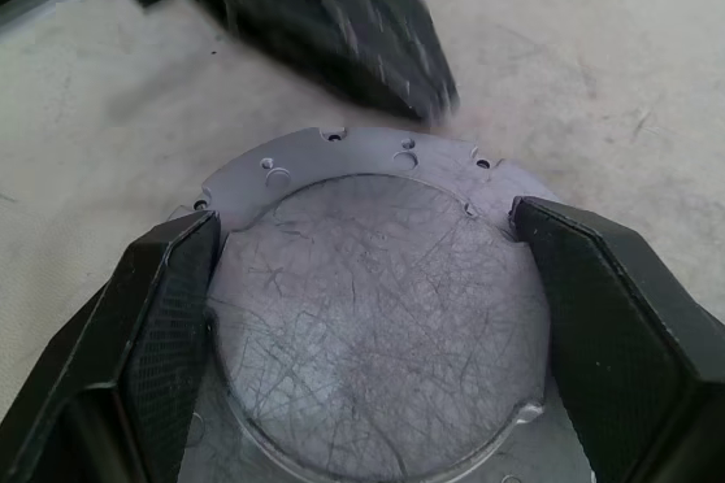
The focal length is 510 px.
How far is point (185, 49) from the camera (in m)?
0.149
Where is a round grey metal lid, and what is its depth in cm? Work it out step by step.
Position in the image: (380, 303)
Edge pixels: (215, 312), (546, 312)
Size in pixels = 546 - 215 = 331 px
Real size ≈ 5.7 cm
Distance = focal length · real size / size in pixels = 510 · 5.7 / 331 = 8.8 cm
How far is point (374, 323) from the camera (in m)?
0.087
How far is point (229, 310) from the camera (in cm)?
8.9
